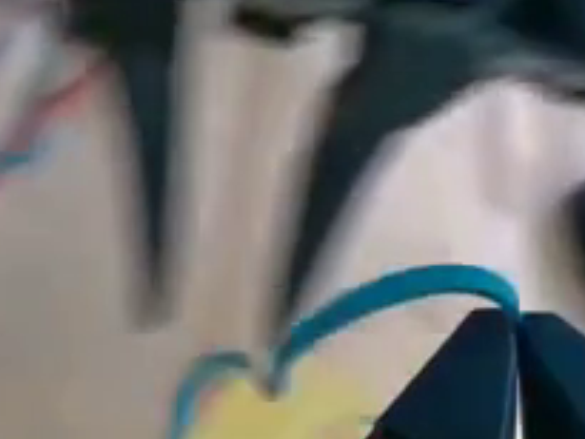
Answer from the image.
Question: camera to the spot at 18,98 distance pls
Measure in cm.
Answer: About 35.1 cm.

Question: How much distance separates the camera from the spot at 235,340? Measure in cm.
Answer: About 34.9 cm.

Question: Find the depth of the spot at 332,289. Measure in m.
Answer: 0.389 m.

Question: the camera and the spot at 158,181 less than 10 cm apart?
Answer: No

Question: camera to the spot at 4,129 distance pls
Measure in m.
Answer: Maybe 0.341 m.

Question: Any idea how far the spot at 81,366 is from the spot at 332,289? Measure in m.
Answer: Somewhere around 0.116 m.

